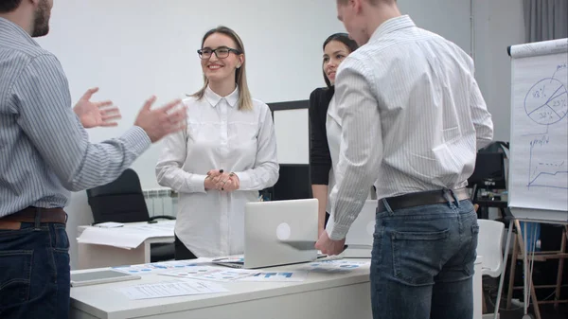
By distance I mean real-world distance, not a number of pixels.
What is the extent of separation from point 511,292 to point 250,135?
11.1 feet

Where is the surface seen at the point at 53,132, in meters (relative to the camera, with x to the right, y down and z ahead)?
(-0.51, -0.06, 1.37)

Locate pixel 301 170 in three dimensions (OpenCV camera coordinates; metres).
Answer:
(0.11, 0.07, 3.93)

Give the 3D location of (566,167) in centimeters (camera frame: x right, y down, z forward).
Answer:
(144, 4, 314)

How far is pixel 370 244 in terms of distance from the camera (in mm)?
2291

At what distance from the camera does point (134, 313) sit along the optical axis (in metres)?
1.50

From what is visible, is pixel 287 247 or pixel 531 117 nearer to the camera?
pixel 287 247

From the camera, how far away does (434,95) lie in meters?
1.64

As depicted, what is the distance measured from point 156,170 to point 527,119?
6.68 feet

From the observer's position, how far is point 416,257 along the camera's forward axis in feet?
5.12

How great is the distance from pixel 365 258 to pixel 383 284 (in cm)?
71

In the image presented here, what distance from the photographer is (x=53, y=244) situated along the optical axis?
1416 millimetres

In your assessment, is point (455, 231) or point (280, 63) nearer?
point (455, 231)

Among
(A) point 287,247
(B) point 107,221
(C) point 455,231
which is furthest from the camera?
(B) point 107,221

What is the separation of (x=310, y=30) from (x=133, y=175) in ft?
8.23

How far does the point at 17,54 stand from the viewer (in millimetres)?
1368

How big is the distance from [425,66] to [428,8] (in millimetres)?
6085

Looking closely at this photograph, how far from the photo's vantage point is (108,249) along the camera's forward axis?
384cm

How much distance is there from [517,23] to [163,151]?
5952 mm

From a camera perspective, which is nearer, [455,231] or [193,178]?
[455,231]

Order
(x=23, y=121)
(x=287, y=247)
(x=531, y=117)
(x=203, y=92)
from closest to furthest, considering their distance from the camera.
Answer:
(x=23, y=121)
(x=287, y=247)
(x=203, y=92)
(x=531, y=117)

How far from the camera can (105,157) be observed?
57.4 inches

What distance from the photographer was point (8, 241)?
1363 millimetres
